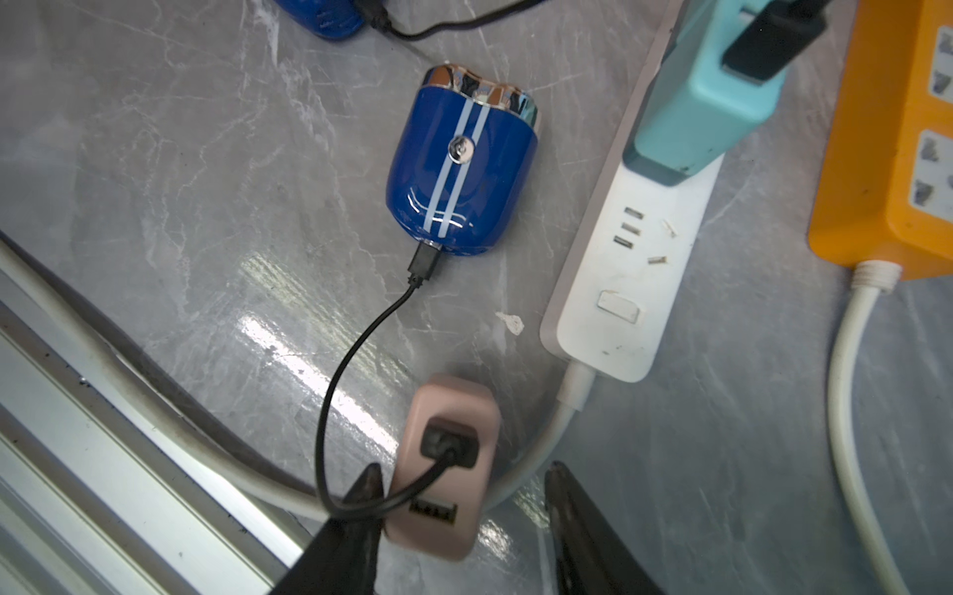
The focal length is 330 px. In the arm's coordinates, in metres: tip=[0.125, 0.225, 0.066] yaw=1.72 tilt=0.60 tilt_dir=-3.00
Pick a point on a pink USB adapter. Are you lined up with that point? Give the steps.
Pink USB adapter: pixel (463, 488)
Spot straight below the gripper: (467, 481)
Error right in the picture ≈ -0.001 m
Error up in the picture ≈ -0.002 m
Picture right, in the arm's axes = (cos(yaw), sin(yaw)) = (cos(1.72), sin(1.72)) = (-0.149, 0.989)
Picture up, in the arm's axes = (-sin(yaw), cos(yaw)) = (-0.989, -0.149)
Move = error right × picture right + error up × picture up = -0.001 × (-0.149, 0.989) + (-0.002) × (-0.989, -0.149) = (0.002, -0.001) m
Target = tip + move = (0.125, 0.225) + (0.002, -0.001) = (0.127, 0.224) m
Distance to move = √(0.002² + (-0.001)²) = 0.002 m
Lined up (within 0.02 m)? 0.002 < 0.02, so yes
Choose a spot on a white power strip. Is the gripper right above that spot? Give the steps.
White power strip: pixel (618, 268)
Spot straight below the gripper: (467, 481)
Error right in the picture ≈ 0.061 m
Error up in the picture ≈ 0.066 m
Picture right, in the arm's axes = (cos(yaw), sin(yaw)) = (cos(1.72), sin(1.72)) = (-0.149, 0.989)
Picture up, in the arm's axes = (-sin(yaw), cos(yaw)) = (-0.989, -0.149)
Move = error right × picture right + error up × picture up = 0.061 × (-0.149, 0.989) + 0.066 × (-0.989, -0.149) = (-0.074, 0.050) m
Target = tip + move = (0.125, 0.225) + (-0.074, 0.050) = (0.051, 0.275) m
Distance to move = √((-0.074)² + 0.050²) = 0.089 m
Lined up (within 0.02 m)? 0.089 ≥ 0.02, so no
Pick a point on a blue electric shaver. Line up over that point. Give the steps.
Blue electric shaver: pixel (461, 165)
Spot straight below the gripper: (467, 481)
Error right in the picture ≈ -0.003 m
Error up in the picture ≈ 0.102 m
Picture right, in the arm's axes = (cos(yaw), sin(yaw)) = (cos(1.72), sin(1.72)) = (-0.149, 0.989)
Picture up, in the arm's axes = (-sin(yaw), cos(yaw)) = (-0.989, -0.149)
Move = error right × picture right + error up × picture up = -0.003 × (-0.149, 0.989) + 0.102 × (-0.989, -0.149) = (-0.100, -0.018) m
Target = tip + move = (0.125, 0.225) + (-0.100, -0.018) = (0.025, 0.207) m
Distance to move = √((-0.100)² + (-0.018)²) = 0.102 m
Already lined up (within 0.02 m)? 0.102 ≥ 0.02, so no
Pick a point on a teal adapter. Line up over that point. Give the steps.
Teal adapter: pixel (707, 103)
Spot straight below the gripper: (467, 481)
Error right in the picture ≈ 0.069 m
Error up in the picture ≈ 0.102 m
Picture right, in the arm's axes = (cos(yaw), sin(yaw)) = (cos(1.72), sin(1.72)) = (-0.149, 0.989)
Picture up, in the arm's axes = (-sin(yaw), cos(yaw)) = (-0.989, -0.149)
Move = error right × picture right + error up × picture up = 0.069 × (-0.149, 0.989) + 0.102 × (-0.989, -0.149) = (-0.111, 0.053) m
Target = tip + move = (0.125, 0.225) + (-0.111, 0.053) = (0.014, 0.278) m
Distance to move = √((-0.111)² + 0.053²) = 0.123 m
Already lined up (within 0.02 m)? 0.123 ≥ 0.02, so no
